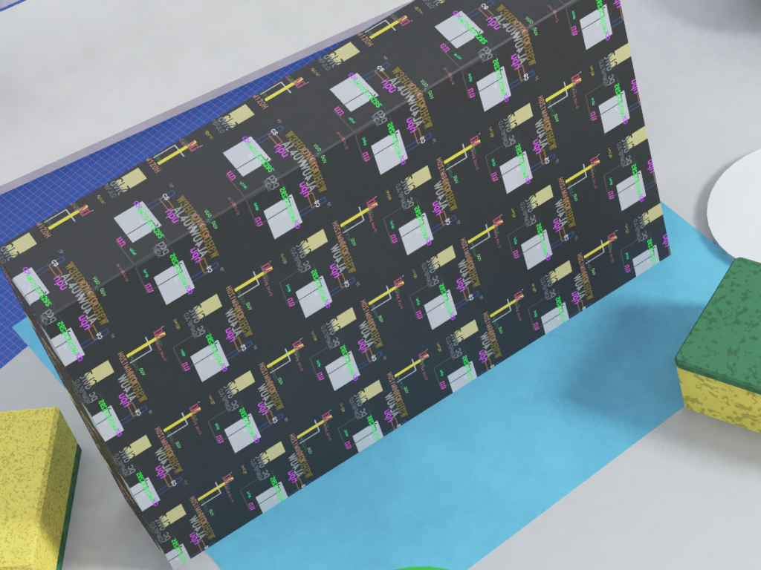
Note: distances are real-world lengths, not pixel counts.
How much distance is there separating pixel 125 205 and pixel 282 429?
15.0cm

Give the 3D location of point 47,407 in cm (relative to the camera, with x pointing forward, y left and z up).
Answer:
(115.3, 16.4, -6.1)

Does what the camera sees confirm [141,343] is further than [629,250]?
No

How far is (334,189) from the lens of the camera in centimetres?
101.8

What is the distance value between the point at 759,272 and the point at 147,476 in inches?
11.94

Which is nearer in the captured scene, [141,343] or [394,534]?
[141,343]

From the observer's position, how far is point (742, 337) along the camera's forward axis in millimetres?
1082

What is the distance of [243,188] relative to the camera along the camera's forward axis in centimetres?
99.7

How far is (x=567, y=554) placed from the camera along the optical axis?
1074mm

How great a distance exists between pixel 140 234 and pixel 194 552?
195mm

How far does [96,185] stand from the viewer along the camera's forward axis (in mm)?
2650

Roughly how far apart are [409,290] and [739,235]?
187 mm

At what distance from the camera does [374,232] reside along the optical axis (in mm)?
1049

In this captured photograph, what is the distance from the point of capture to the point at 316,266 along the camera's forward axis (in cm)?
104.2

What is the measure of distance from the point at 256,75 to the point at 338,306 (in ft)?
5.437

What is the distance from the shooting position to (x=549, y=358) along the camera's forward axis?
3.769ft

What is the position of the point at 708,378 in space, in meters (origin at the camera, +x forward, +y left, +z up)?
(1.080, -0.152, -0.043)

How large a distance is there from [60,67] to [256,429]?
5.734 feet

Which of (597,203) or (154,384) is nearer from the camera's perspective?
(154,384)

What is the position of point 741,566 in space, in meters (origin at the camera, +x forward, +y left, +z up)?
(1.049, -0.162, -0.127)

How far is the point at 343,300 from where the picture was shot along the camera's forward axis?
106.5 cm
